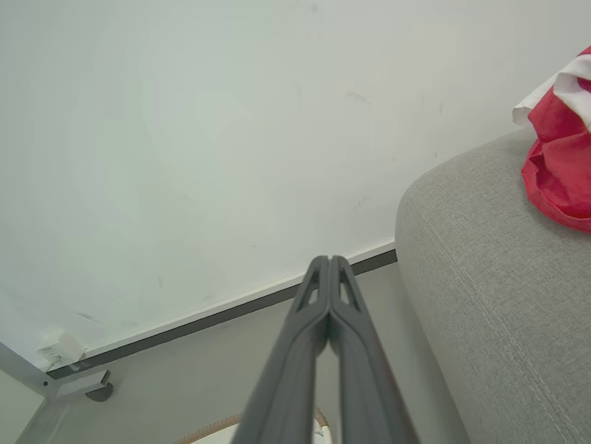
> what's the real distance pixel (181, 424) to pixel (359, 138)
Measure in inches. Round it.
30
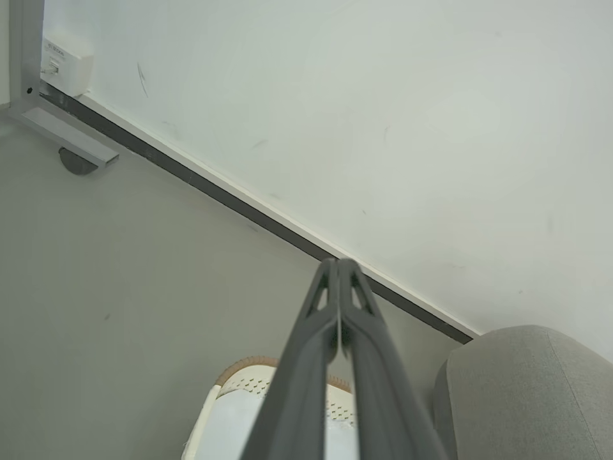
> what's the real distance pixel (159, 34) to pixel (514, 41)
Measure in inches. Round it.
25
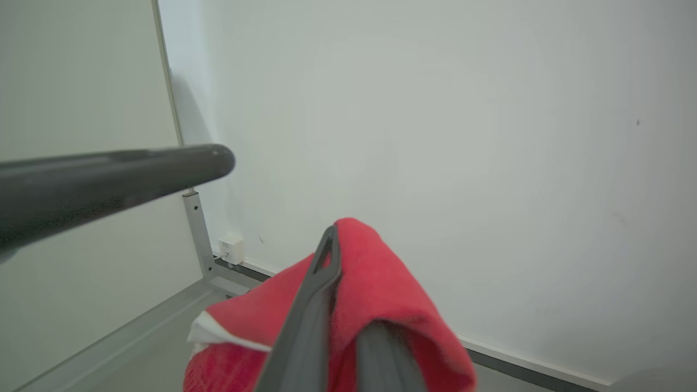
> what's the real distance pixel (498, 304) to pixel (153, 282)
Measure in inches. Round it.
36
